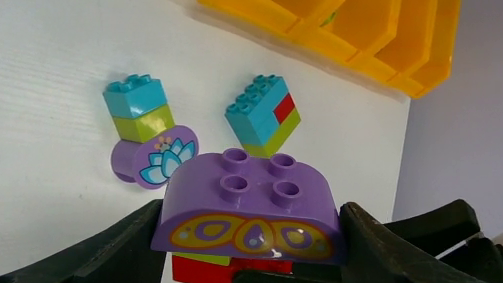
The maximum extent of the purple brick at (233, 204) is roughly 5.4 cm.
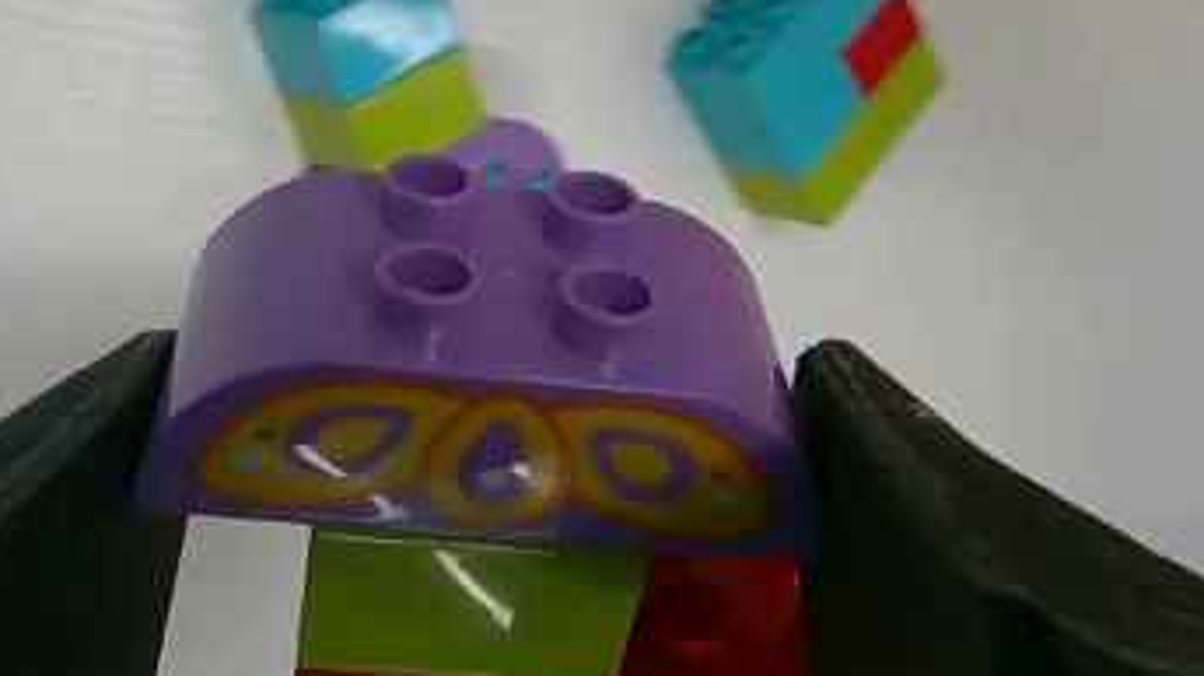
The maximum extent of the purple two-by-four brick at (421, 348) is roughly 5.3 cm.
